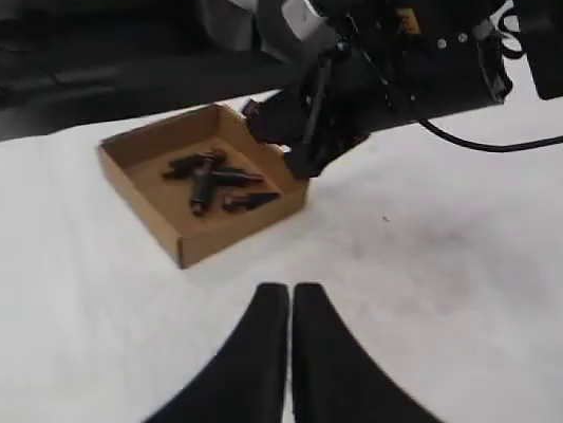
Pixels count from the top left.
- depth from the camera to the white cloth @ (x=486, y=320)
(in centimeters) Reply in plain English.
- Maybe 46.2 cm.
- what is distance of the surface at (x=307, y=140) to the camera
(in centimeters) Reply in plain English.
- It's about 33.8 cm away.
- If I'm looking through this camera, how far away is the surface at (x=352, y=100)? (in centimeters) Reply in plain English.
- Around 34.7 cm.
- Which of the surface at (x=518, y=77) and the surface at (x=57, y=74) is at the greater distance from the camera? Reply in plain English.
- That's the surface at (x=57, y=74).
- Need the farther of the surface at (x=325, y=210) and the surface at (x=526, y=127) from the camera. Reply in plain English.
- Probably the surface at (x=526, y=127).
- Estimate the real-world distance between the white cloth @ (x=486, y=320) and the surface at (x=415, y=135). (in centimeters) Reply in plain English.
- 27.2 cm or so.
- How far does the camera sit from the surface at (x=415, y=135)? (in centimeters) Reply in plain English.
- 65.6 cm from the camera.
